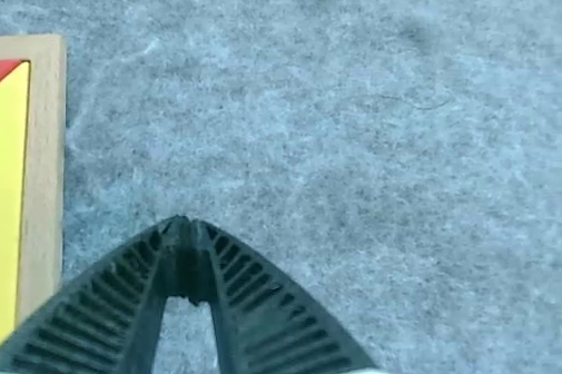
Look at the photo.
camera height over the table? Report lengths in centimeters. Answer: 15.4
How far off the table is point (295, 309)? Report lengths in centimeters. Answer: 5.7
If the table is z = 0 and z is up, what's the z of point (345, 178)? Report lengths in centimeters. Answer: 0.0
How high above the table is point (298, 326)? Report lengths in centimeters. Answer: 6.0
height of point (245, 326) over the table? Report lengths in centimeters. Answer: 5.9
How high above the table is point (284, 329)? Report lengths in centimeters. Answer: 6.0
